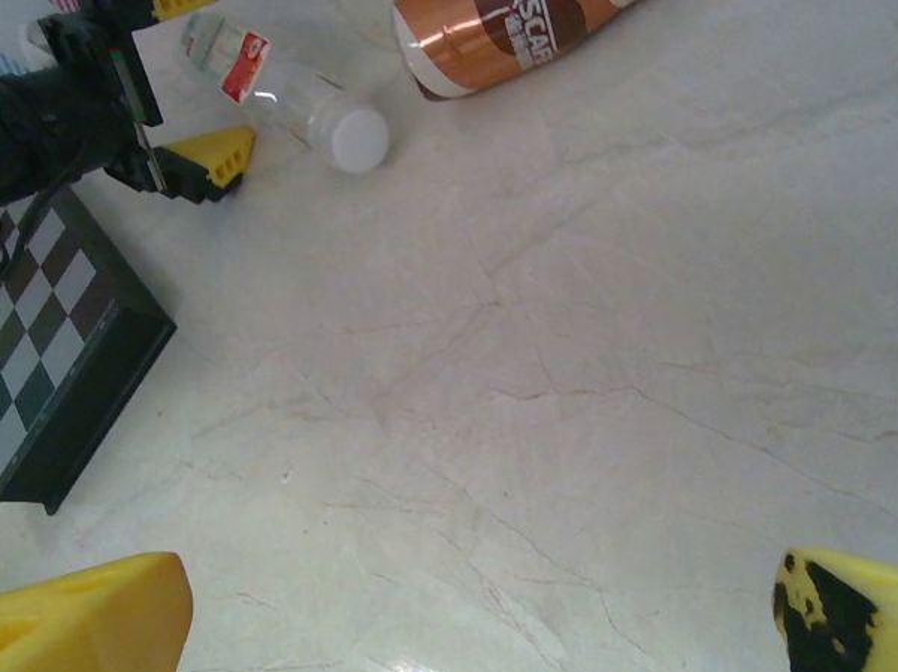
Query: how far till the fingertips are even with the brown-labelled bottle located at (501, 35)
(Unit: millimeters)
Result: 261 mm
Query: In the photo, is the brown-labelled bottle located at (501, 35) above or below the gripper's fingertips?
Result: above
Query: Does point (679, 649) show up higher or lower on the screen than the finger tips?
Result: lower
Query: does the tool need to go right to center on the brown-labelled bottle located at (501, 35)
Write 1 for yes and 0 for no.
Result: 1
